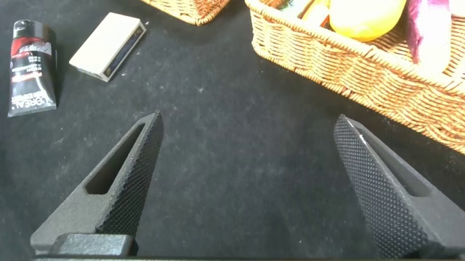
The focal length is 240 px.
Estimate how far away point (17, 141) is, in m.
0.302
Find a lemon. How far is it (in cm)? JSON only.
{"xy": [364, 19], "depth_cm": 21.7}
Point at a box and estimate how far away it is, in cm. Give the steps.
Position in the image: (100, 55)
Edges: (87, 73), (129, 17)
Size in pixels = sqrt((129 - 87)^2 + (73 - 17)^2) = 70 px
Real size ≈ 9.7 cm
Depth = focal length * real size / size in pixels = 240 * 9.7 / 70 = 33.3 cm
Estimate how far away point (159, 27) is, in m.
0.331
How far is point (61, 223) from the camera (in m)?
0.069
